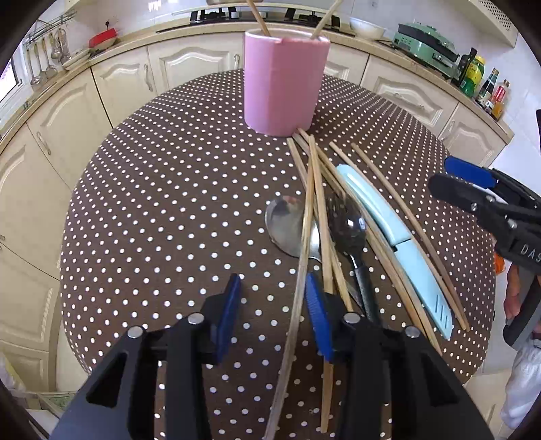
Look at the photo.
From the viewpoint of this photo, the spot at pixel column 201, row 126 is 0.223m away.
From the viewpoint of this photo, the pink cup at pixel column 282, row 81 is 0.159m away.
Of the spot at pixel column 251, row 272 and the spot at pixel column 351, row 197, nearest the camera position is the spot at pixel column 251, row 272.
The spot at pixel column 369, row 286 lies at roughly 0.135m from the camera.
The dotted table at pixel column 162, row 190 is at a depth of 0.173m.
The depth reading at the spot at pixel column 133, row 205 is 0.163m.
